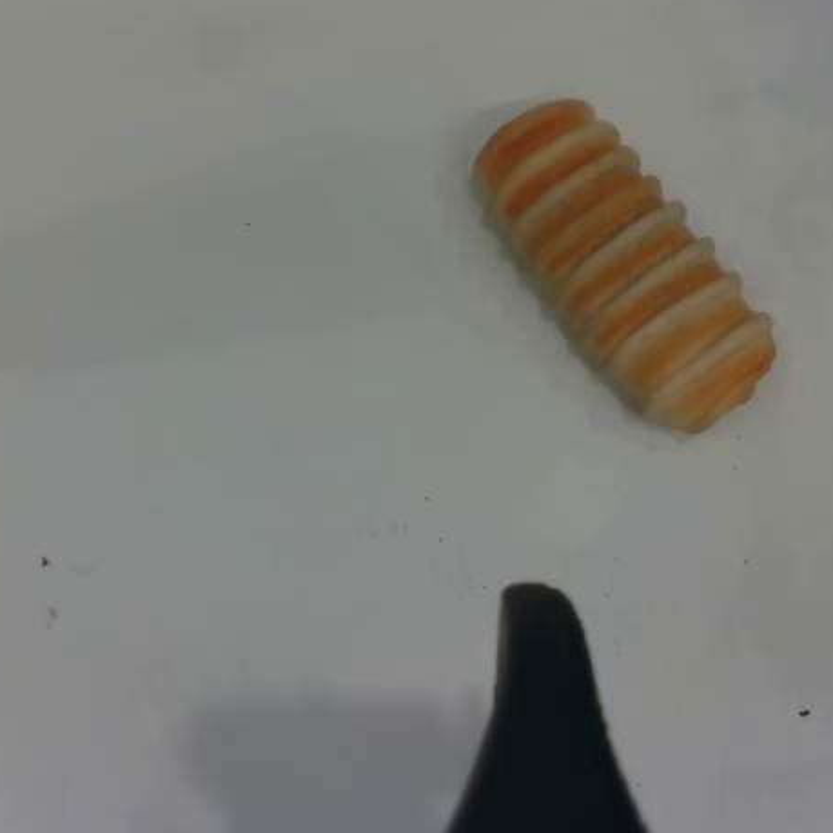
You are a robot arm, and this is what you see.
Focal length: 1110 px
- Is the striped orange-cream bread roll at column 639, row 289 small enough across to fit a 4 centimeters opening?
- No
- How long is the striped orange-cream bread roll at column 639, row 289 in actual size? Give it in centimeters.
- 14.6 centimeters
